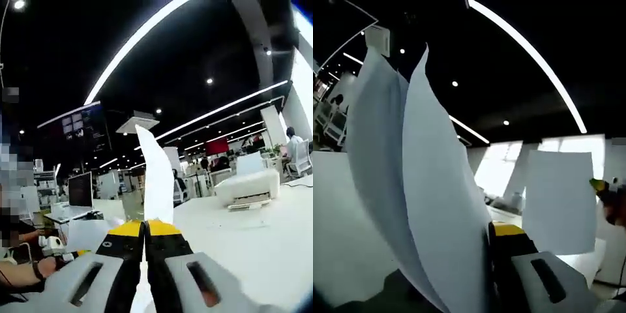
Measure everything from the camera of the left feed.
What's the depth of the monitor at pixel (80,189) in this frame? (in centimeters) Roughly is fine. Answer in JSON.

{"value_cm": 82}

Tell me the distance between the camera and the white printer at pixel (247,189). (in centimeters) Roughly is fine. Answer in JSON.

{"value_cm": 67}

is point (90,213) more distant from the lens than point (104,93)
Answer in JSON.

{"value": false}

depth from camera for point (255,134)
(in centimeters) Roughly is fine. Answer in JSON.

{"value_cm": 496}

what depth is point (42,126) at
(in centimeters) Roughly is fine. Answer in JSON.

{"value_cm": 77}

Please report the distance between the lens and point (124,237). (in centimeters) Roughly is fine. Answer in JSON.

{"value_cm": 8}

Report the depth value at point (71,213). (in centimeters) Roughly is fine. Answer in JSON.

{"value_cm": 68}

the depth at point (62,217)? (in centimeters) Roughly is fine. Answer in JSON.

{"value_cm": 59}

